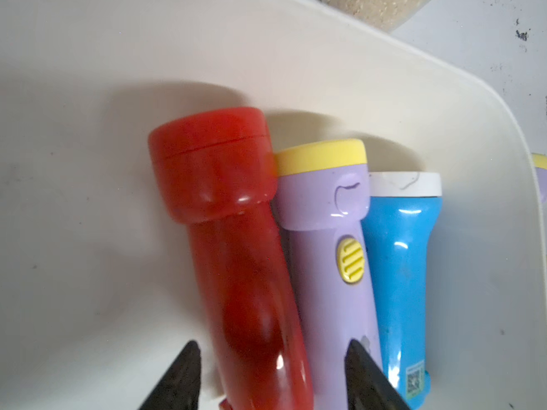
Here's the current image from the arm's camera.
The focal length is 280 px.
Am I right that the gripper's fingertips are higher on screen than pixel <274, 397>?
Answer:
Yes
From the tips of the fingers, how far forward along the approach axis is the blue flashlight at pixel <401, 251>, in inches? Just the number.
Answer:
1.9
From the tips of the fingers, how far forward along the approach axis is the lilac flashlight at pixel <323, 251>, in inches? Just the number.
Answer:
1.2
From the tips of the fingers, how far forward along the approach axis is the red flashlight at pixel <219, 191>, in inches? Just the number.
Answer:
0.9
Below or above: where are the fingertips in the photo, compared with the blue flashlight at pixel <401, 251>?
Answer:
Below
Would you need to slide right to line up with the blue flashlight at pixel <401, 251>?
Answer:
Yes
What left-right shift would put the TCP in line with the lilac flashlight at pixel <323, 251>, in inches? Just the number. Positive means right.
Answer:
+0.8
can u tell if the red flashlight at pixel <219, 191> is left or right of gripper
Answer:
left
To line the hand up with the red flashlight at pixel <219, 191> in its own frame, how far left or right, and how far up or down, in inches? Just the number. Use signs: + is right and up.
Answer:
[-0.7, +1.8]
